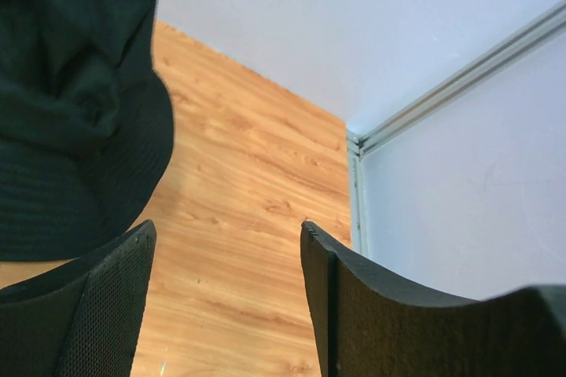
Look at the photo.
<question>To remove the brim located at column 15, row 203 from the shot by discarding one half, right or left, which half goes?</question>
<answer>Left.</answer>
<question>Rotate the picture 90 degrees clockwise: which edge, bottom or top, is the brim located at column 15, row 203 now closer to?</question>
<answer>Top.</answer>
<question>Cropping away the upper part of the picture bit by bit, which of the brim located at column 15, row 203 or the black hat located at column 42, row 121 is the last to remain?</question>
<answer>The brim.</answer>
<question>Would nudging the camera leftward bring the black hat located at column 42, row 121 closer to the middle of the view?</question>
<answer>Yes.</answer>
